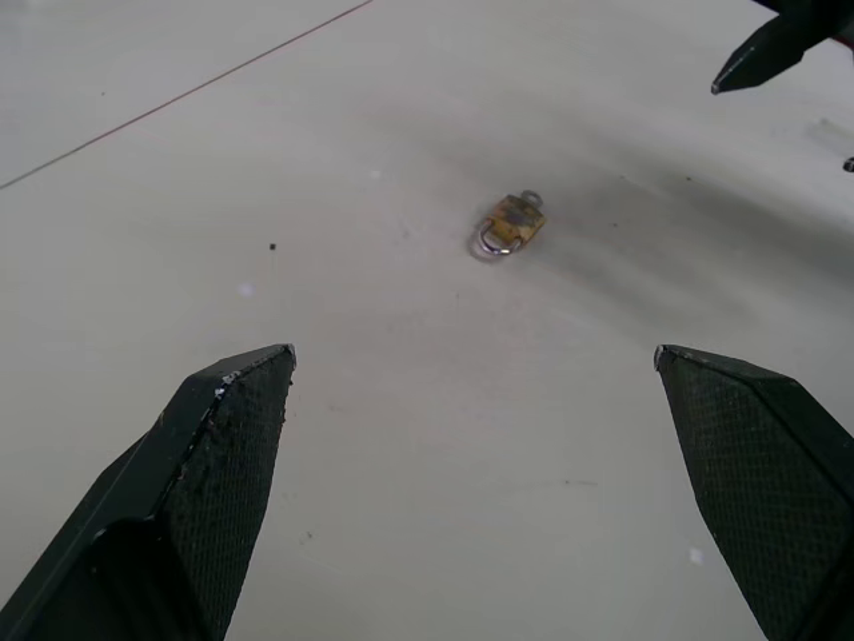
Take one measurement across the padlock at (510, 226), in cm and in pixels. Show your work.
Actual size ~ 2.5 cm
Edge pixels: (492, 208), (528, 244)
Apparent size = sqrt((528 - 492)**2 + (244 - 208)**2) = 51 px
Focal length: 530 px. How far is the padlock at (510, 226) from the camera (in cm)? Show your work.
Distance from the camera = focal length * actual size / apparent size = 530 * 2.5 / 51 = 26.0 cm
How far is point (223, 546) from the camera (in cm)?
6.8
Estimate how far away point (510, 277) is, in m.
0.23
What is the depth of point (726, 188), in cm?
31.8
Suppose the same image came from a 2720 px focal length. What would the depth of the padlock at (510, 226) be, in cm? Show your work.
Distance from the camera = focal length * actual size / apparent size = 2720 * 2.5 / 51 = 133.3 cm
